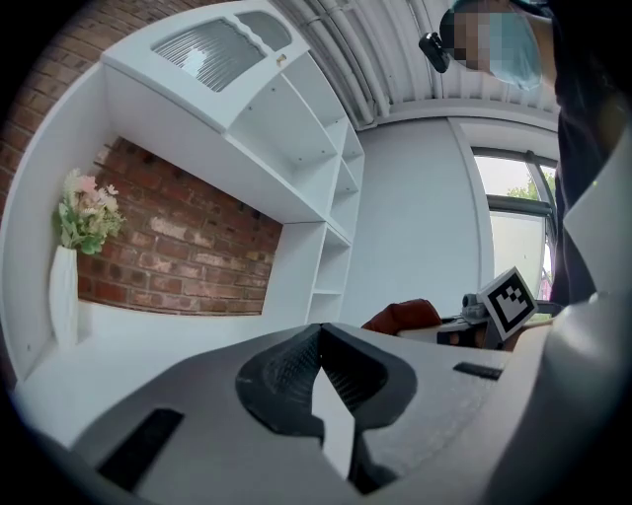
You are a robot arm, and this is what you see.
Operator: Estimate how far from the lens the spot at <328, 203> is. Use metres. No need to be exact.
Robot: 0.55 m.
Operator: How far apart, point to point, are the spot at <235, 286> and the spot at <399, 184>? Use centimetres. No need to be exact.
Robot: Looks like 134 cm.
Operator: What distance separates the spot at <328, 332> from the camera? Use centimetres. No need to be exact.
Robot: Looks like 9 cm.
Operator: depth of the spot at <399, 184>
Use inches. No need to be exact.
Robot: It's about 43 in away.
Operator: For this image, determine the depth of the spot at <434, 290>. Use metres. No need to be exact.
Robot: 0.79 m, roughly.
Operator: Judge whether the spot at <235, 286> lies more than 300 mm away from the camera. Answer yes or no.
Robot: yes
